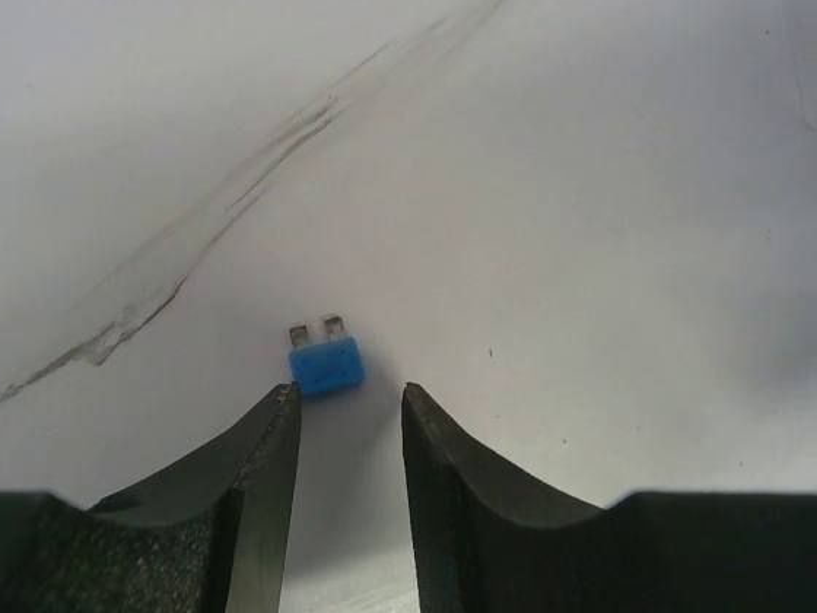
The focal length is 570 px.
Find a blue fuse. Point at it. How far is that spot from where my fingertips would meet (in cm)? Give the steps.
Where the fingertips would meet: pixel (326, 392), depth: about 15.0 cm
Blue fuse: pixel (328, 365), depth: about 15.3 cm
Forward = object depth - fingertip depth = 15.3 - 15.0 = 0.3 cm
Right of the fingertips: about 0.1 cm
Down from the fingertips: about -0.7 cm
Distance = sqrt(forward^2 + right^2 + down^2) = sqrt(0.3^2 + 0.1^2 + (-0.7)^2) = 0.8 cm
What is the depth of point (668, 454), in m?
0.168
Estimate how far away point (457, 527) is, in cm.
7.3
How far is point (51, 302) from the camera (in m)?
0.147
